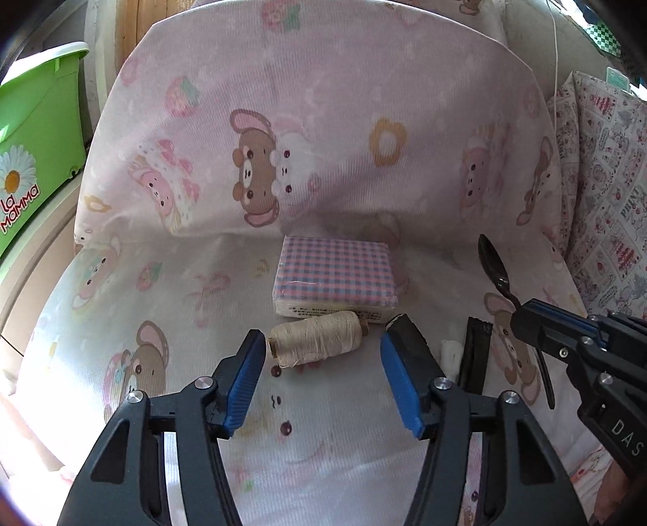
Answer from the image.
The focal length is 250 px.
ok so point column 260, row 474 and the black strip seen at column 475, row 354, which one is further away from the camera in this shot
1: the black strip seen at column 475, row 354
2: point column 260, row 474
1
Which of these two is further from the camera: point column 161, row 266, the pink-and-blue gingham soft tissue packet seen at column 334, row 277?
1: point column 161, row 266
2: the pink-and-blue gingham soft tissue packet seen at column 334, row 277
1
From where the camera stands, is point column 243, row 172 or point column 263, row 436 closer?
1: point column 263, row 436
2: point column 243, row 172
1
depth from camera for point column 314, row 140
1: 3.2 in
2: 5.8 in
3: 10.6 in
4: 19.3 in
2
From the camera, how far is point column 177, row 301?
1: 12.4 in
2: 6.1 in
2
Length of the straight line joining the black strip seen at column 475, row 354 and the pink-and-blue gingham soft tissue packet seen at column 334, row 277?
1: 4.3 in
2: 8.0 in
1
Need depth of point column 278, row 287 from the camera.
1: 11.1 in
2: 5.6 in
2
